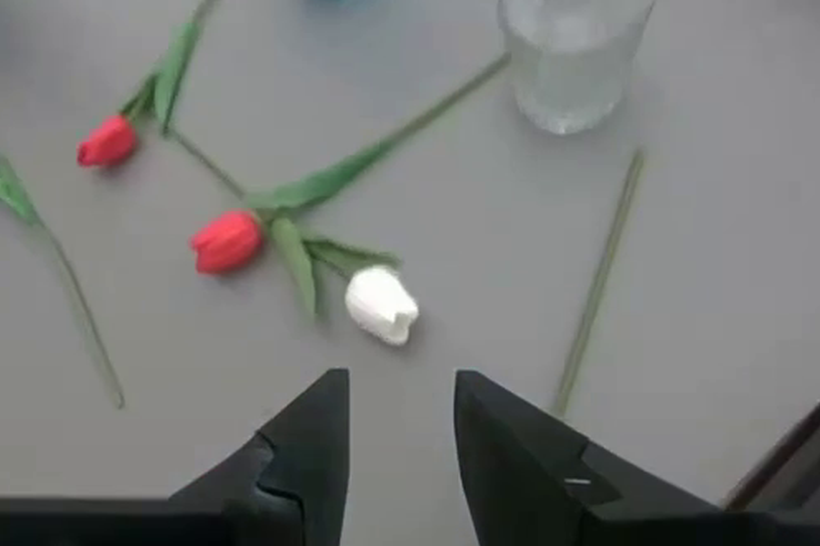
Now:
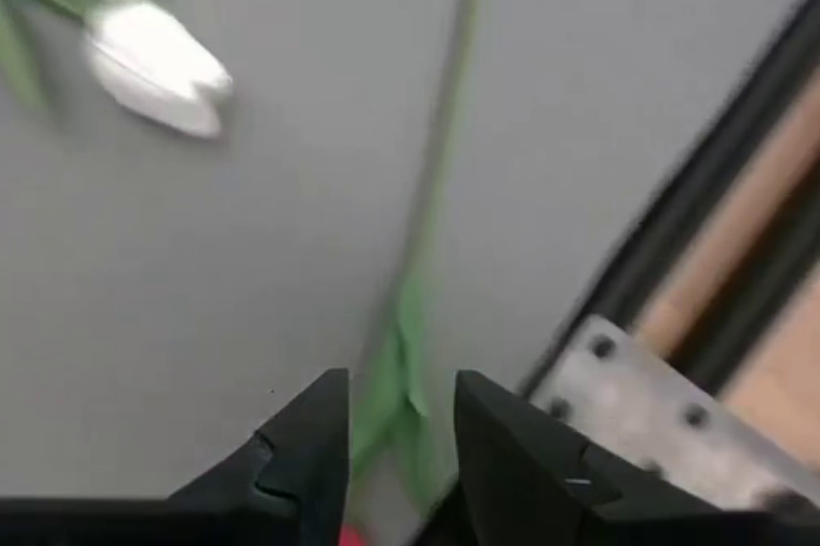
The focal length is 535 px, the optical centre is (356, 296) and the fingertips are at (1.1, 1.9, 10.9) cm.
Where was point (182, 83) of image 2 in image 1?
[391, 313]
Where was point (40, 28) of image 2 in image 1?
[325, 282]
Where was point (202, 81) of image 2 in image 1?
[402, 312]
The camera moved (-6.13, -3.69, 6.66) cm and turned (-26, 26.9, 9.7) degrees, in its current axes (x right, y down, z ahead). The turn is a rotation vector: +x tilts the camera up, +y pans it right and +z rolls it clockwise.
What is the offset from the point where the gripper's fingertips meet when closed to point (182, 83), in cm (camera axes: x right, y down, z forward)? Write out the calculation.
In image 1: (391, 313)
Lens distortion: small
Without the rotation = (391, 313) rotated by (26, -26.9, -9.7) degrees = (92, 59)
Parallax in x = 92 - 182 = -90 px
Pixels from centre = 92 - 356 = -264 px
Depth = (focal length * move right - pixels from centre * move ahead) / parallax = (535 * (-6.13) - (-264) * 6.66) / (-90) = (-3279.55 - (-1758.24)) / (-90) = -1521.31 / (-90) = 16.9 cm
Right of the camera = (x - centre x) * depth / focal length = (182 - 356) * 16.9 / 535 = -5.5 cm
Down from the camera = (y - centre y) * depth / focal length = (83 - 296) * 16.9 / 535 = -6.7 cm
Offset = (right, down, depth) - fingertips = (-5.5, -6.7, 16.9) - (1.1, 1.9, 10.9) = (-6.6, -8.6, 6.0) cm
Is that point where the fingertips would close? no
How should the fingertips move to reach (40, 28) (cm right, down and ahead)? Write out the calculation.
In image 1: (325, 282)
Lens distortion: too large to triangulate
Depth ~ 18.2 cm
Right of the camera ~ -10.9 cm
Down from the camera ~ -9.3 cm
Offset = (right, down, depth) - fingertips = (-10.9, -9.3, 18.2) - (1.1, 1.9, 10.9) = (-12.0, -11.2, 7.3) cm
Is that point where the fingertips would close? no
